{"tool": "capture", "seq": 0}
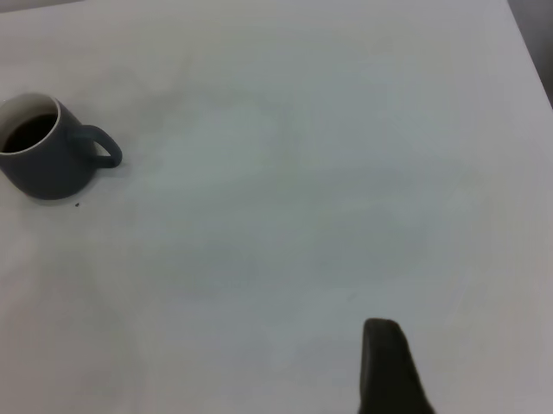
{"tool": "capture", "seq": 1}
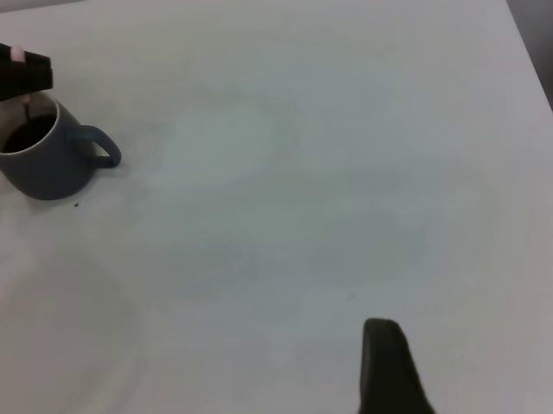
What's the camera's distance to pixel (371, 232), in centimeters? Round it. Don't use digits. fifty-two centimetres
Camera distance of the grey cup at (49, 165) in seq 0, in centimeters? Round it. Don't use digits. fifty-two centimetres
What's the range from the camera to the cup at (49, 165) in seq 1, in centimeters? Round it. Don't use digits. fifty-two centimetres
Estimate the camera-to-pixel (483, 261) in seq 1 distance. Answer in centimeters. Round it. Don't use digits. fifty centimetres
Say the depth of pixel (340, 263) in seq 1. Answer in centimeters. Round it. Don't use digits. fifty-one centimetres
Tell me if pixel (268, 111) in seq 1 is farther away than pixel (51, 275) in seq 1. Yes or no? yes
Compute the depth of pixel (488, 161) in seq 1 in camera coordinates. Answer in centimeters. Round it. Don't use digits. fifty-five centimetres
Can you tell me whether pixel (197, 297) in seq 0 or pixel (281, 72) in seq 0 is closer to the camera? pixel (197, 297) in seq 0
